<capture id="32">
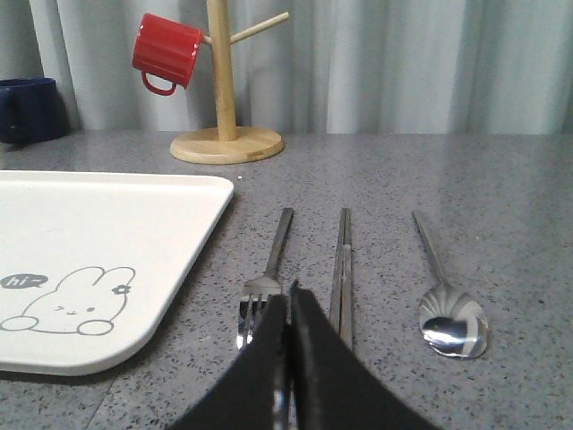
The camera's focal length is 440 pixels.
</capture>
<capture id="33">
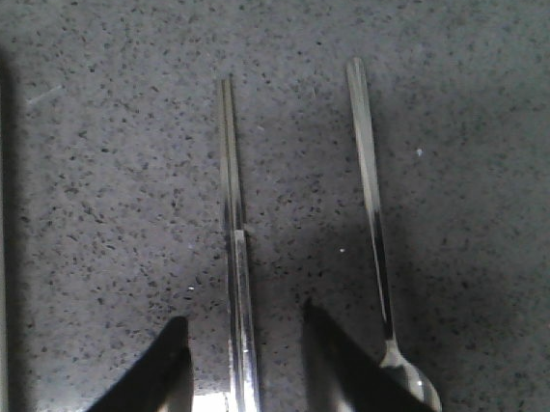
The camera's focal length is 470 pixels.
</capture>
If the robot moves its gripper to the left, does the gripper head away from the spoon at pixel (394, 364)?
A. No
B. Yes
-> B. Yes
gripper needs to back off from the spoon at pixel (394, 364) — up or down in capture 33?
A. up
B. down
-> A. up
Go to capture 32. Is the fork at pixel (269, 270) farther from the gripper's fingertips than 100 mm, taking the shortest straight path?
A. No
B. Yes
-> B. Yes
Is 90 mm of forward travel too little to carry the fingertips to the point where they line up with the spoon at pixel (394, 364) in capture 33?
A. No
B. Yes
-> A. No
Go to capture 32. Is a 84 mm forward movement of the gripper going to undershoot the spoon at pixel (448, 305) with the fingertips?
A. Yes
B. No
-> A. Yes
